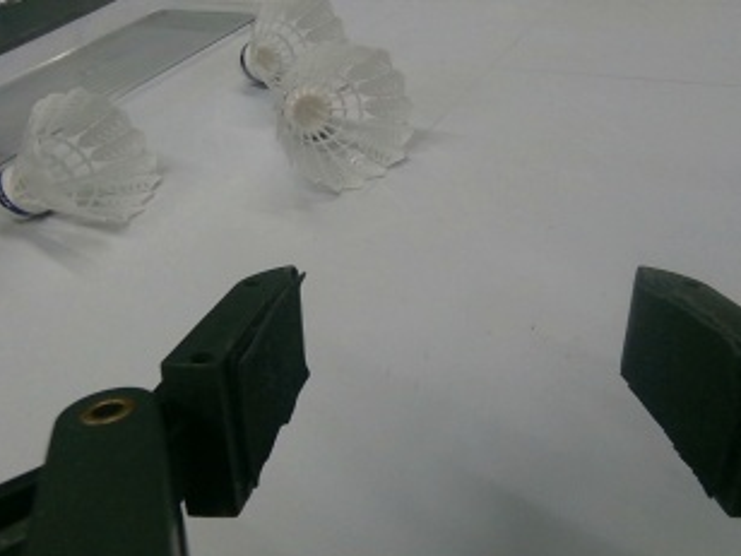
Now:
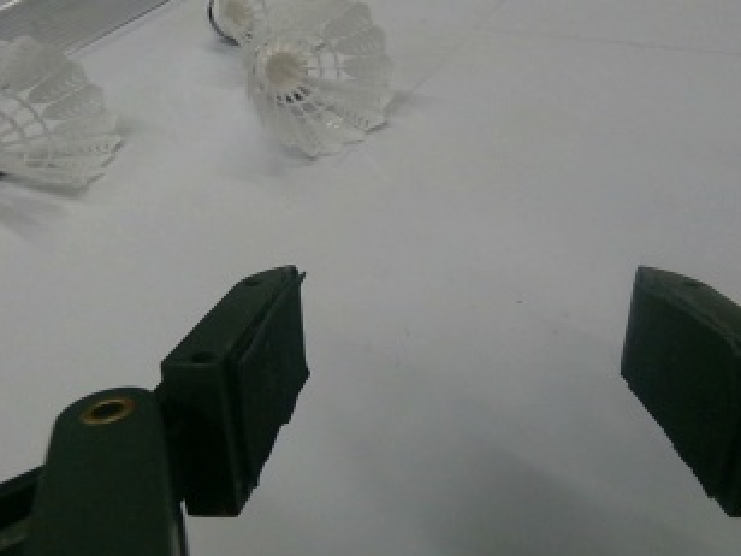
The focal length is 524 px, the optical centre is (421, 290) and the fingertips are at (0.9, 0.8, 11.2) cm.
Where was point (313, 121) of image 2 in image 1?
[338, 158]
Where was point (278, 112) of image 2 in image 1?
[305, 150]
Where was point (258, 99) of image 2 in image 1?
[286, 139]
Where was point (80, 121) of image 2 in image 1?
[123, 162]
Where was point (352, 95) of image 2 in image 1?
[374, 133]
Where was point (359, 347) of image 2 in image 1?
[375, 369]
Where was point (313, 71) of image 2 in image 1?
[338, 111]
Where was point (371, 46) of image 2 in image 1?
[391, 88]
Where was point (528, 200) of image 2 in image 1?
[540, 230]
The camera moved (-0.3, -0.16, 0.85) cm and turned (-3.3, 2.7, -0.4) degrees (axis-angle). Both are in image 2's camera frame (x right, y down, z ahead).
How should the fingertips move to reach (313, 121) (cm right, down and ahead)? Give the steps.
Same point in image 1: (338, 158)
Lens distortion: small
Corrected for the turn = (338, 158) rotated by (3.3, -2.7, 0.4) degrees = (312, 123)
Disparity in y = 123 - 121 = 2 px, too small to triangulate
Depth ≈ 22.8 cm
Right of the camera = (x - centre x) × depth / focal length = (313 - 421) × 22.8 / 524 = -4.7 cm
Down from the camera = (y - centre y) × depth / focal length = (121 - 290) × 22.8 / 524 = -7.4 cm
Offset = (right, down, depth) - fingertips = (-4.7, -7.4, 22.8) - (0.9, 0.8, 11.2) = (-5.6, -8.2, 11.6) cm
Is that point where the fingertips would close? no
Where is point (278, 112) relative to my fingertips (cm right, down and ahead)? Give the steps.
Same point in image 1: (305, 150)
Lens distortion: small
Corrected for the turn = (305, 150) rotated by (3.3, -2.7, 0.4) degrees = (278, 114)
Disparity in y = 114 - 112 = 2 px, too small to triangulate
Depth ≈ 21.6 cm
Right of the camera = (x - centre x) × depth / focal length = (278 - 421) × 21.6 / 524 = -5.9 cm
Down from the camera = (y - centre y) × depth / focal length = (112 - 290) × 21.6 / 524 = -7.3 cm
Offset = (right, down, depth) - fingertips = (-5.9, -7.3, 21.6) - (0.9, 0.8, 11.2) = (-6.8, -8.1, 10.4) cm
Is that point where the fingertips would close? no
